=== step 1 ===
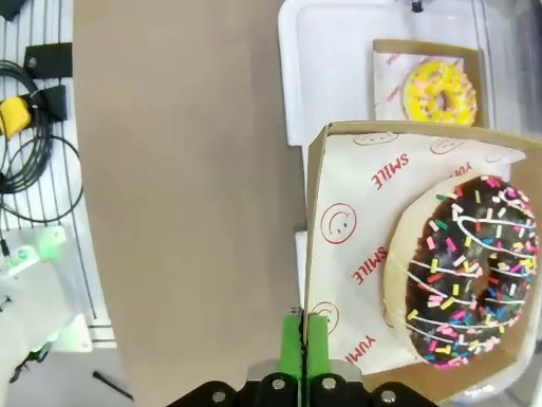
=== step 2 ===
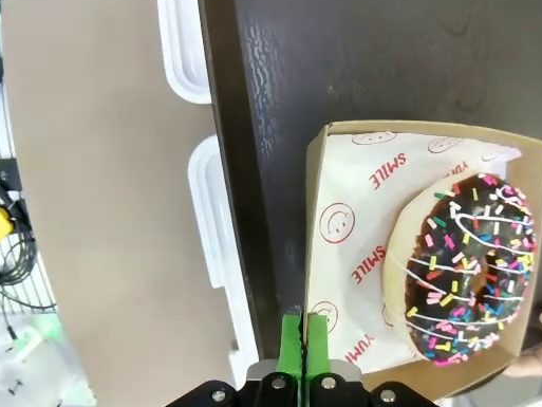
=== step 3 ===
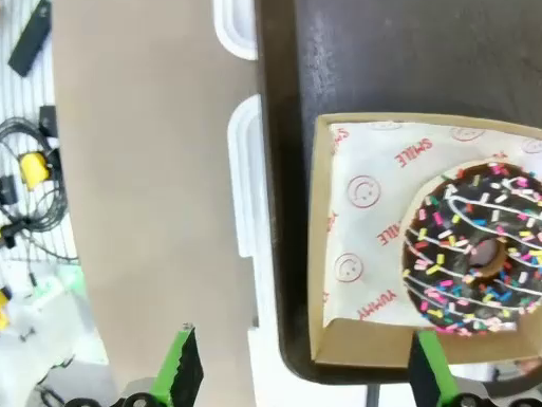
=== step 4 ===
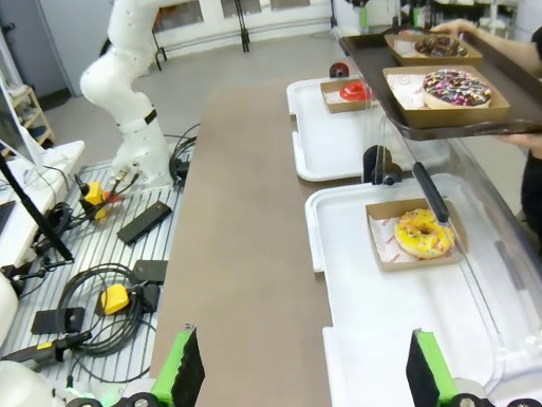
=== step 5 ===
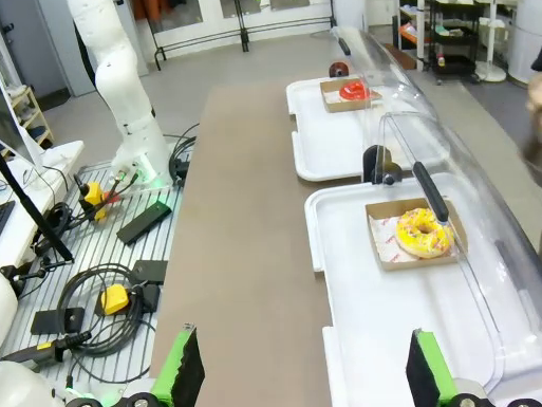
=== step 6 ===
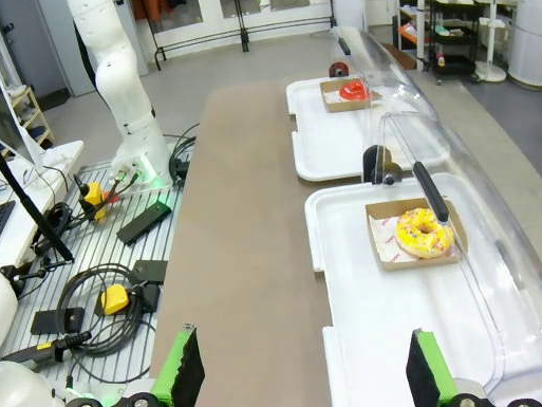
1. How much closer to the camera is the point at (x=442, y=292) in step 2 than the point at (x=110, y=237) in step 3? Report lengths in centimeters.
35 cm
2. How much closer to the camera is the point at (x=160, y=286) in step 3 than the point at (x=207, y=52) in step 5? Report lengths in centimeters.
367 cm
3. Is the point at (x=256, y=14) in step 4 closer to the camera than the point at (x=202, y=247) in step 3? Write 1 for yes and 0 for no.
0
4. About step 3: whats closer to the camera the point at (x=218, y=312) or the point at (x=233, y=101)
the point at (x=233, y=101)
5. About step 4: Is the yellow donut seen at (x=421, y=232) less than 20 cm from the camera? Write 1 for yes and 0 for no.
0
